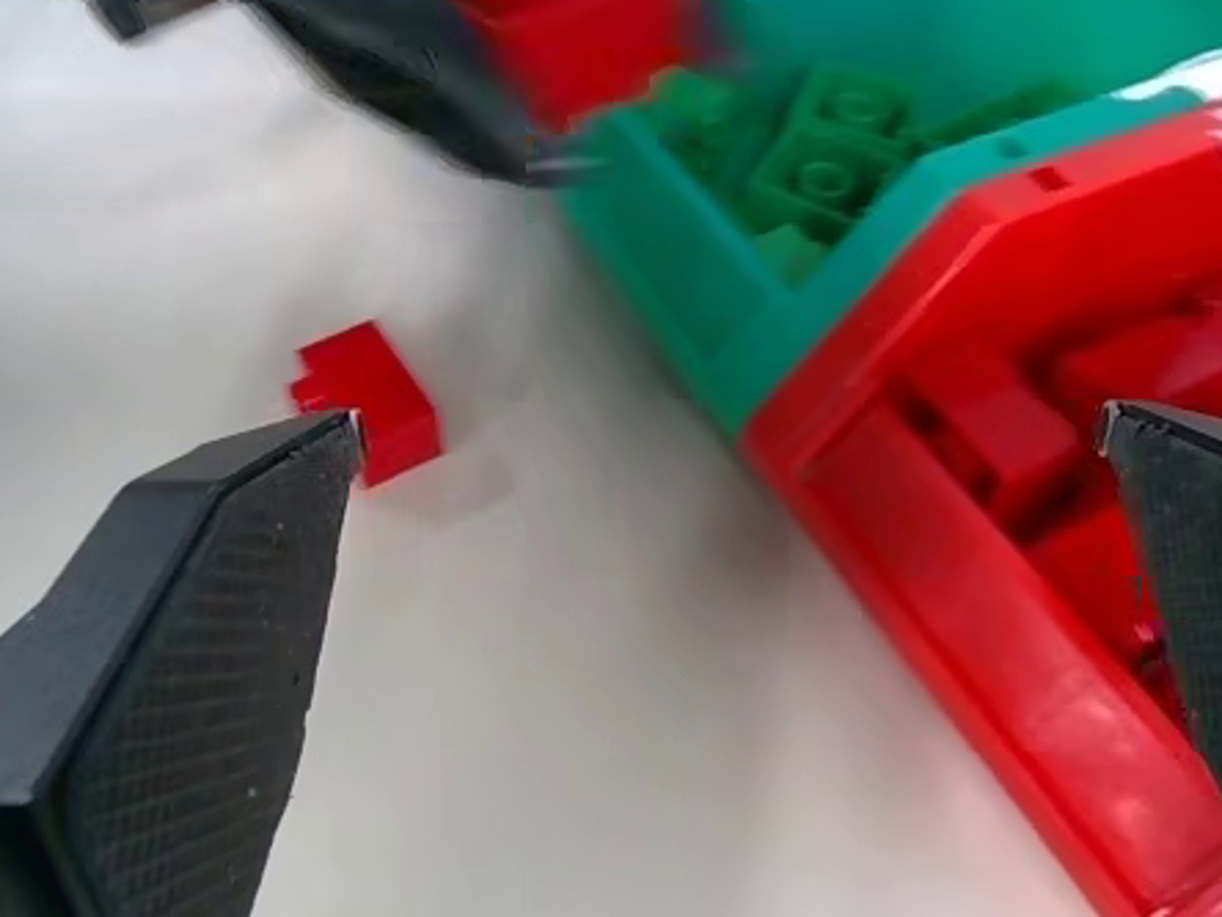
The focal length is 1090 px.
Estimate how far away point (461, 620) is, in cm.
21.3
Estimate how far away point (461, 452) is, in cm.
23.9
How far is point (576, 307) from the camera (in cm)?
27.0
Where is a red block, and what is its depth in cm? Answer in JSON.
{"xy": [356, 375], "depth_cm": 23.0}
